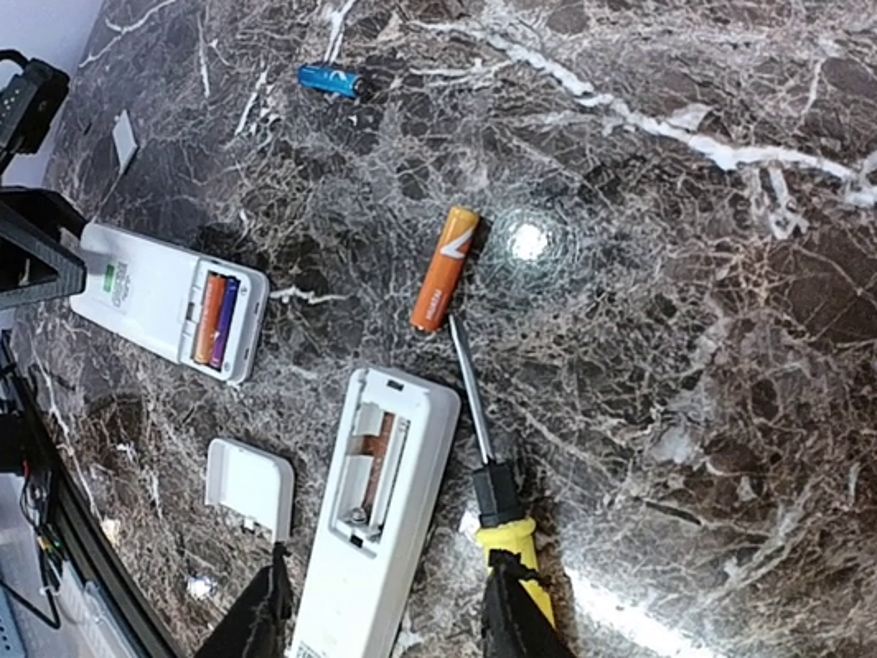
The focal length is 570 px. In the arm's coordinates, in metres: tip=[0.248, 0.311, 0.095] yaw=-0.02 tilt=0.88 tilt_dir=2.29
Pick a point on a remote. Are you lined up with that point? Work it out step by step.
Remote: pixel (144, 292)
Going straight down, the gripper lands at: (563, 510)
Gap right in the picture ≈ -0.202 m
Gap up in the picture ≈ 0.087 m
Picture right, in the arm's axes = (cos(yaw), sin(yaw)) = (cos(-0.02), sin(-0.02)) = (1.000, -0.020)
Picture up, in the arm's axes = (-sin(yaw), cos(yaw)) = (0.020, 1.000)
Move = gap right × picture right + gap up × picture up = -0.202 × (1.000, -0.020) + 0.087 × (0.020, 1.000) = (-0.200, 0.091) m
New position = tip + move = (0.248, 0.311) + (-0.200, 0.091) = (0.048, 0.402) m
Distance to move = √((-0.200)² + 0.091²) = 0.220 m
Lined up (within 0.02 m)? 0.220 ≥ 0.02, so no
